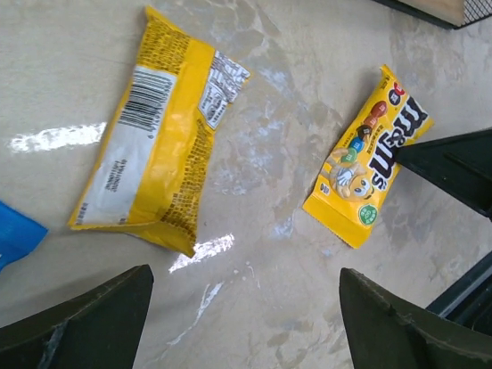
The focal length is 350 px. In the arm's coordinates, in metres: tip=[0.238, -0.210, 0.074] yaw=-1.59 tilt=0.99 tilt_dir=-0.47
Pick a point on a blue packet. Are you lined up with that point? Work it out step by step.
Blue packet: pixel (4, 235)
Going straight down, the gripper lands at: (186, 259)
Error right in the picture ≈ -0.084 m
Error up in the picture ≈ 0.015 m
Picture right, in the arm's axes = (cos(yaw), sin(yaw)) = (cos(-1.59), sin(-1.59)) = (-0.019, -1.000)
Picture up, in the arm's axes = (-sin(yaw), cos(yaw)) = (1.000, -0.019)
Move = error right * picture right + error up * picture up = -0.084 * (-0.019, -1.000) + 0.015 * (1.000, -0.019) = (0.017, 0.084) m
New position = tip + move = (0.238, -0.210) + (0.017, 0.084) = (0.255, -0.126) m
Length of the move = sqrt(0.017^2 + 0.084^2) = 0.086 m
Lined up (within 0.02 m)? 0.086 >= 0.02, so no
